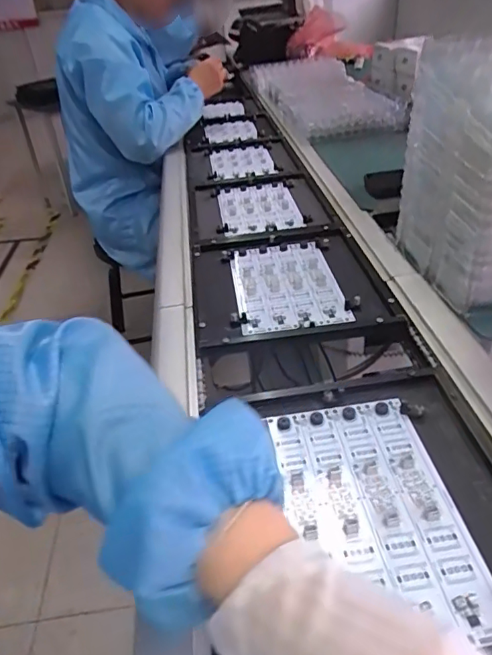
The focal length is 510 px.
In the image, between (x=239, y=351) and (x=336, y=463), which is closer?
(x=336, y=463)

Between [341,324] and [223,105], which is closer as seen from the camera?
[341,324]

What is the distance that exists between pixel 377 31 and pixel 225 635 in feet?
8.497

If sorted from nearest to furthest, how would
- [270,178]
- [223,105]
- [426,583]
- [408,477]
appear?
[426,583], [408,477], [270,178], [223,105]

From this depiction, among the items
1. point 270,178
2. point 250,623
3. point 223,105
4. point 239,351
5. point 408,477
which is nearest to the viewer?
point 250,623

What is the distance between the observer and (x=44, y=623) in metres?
1.090

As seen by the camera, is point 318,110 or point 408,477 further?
point 318,110

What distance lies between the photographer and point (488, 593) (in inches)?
12.87

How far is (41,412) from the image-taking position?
28.0cm

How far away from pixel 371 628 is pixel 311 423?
261 millimetres

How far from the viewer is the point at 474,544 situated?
35.6 centimetres

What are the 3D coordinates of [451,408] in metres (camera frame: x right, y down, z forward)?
(0.185, 0.073, 0.456)

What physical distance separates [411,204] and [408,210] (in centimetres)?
1.2

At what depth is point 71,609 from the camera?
1.105 meters

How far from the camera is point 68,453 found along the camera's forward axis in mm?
283

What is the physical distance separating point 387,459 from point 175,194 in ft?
2.497

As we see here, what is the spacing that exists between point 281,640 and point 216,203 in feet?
2.693

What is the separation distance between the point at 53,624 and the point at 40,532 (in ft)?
0.628

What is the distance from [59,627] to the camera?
3.574ft

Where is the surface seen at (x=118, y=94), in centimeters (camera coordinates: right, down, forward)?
(-29.5, -53.9, 116.6)

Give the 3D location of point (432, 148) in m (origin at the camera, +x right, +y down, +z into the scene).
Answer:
(0.221, -0.212, 0.598)

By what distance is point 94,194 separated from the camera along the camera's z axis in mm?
1397

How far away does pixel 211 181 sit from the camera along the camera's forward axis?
103.5 centimetres
